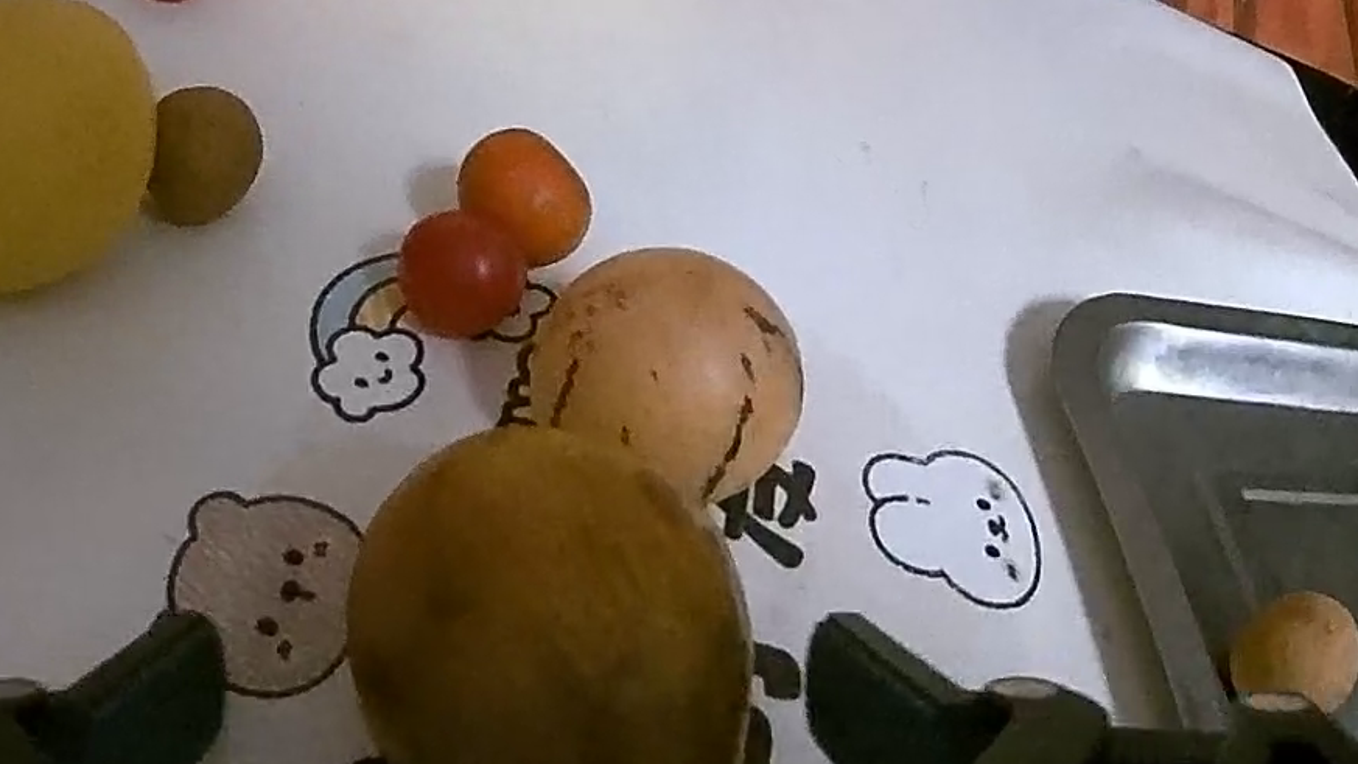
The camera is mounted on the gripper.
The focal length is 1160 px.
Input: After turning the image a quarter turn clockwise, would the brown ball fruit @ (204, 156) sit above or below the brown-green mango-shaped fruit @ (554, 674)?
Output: Above
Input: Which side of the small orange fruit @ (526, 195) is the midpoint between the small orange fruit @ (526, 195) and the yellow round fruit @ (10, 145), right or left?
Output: Left
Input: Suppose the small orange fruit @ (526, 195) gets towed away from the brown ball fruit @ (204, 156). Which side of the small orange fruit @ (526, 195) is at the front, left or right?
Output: Right
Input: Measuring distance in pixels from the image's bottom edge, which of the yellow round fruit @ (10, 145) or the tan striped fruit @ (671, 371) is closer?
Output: The tan striped fruit
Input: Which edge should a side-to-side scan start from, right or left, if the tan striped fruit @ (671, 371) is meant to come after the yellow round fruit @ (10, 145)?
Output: Left
